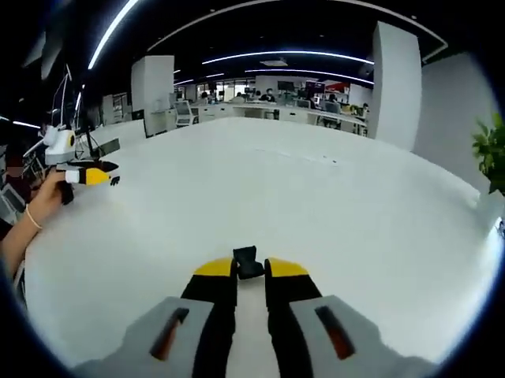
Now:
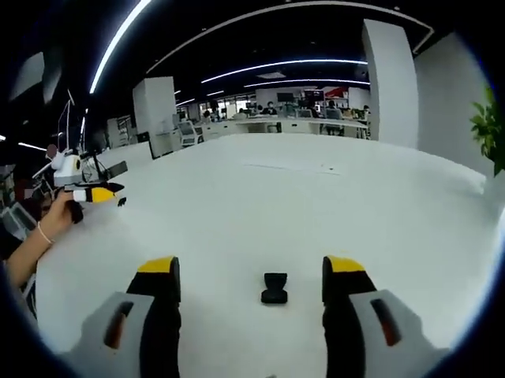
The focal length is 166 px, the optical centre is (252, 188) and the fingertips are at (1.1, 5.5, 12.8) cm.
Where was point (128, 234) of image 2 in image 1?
[120, 217]
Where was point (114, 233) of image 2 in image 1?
[105, 216]
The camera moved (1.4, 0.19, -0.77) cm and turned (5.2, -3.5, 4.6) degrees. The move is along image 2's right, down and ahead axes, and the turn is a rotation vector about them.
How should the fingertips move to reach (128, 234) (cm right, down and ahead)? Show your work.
Same point in image 1: (120, 217)
Lens distortion: too large to triangulate
Depth by eye ≈ 18.9 cm
Right of the camera ≈ -18.4 cm
Down from the camera ≈ 6.9 cm
From the fingertips = (right, down, depth) − fingertips = (-18.4, 6.9, 18.9) − (1.1, 5.5, 12.8) = (-19.5, 1.4, 6.1) cm
Is that point where the fingertips would close? no
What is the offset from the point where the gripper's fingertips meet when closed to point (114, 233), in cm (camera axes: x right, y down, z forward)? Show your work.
Same point in image 1: (105, 216)
Lens distortion: too large to triangulate
Depth by eye ≈ 18.7 cm
Right of the camera ≈ -21.7 cm
Down from the camera ≈ 7.2 cm
From the fingertips = (right, down, depth) − fingertips = (-21.7, 7.2, 18.7) − (1.1, 5.5, 12.8) = (-22.8, 1.7, 5.9) cm
Is that point where the fingertips would close? no
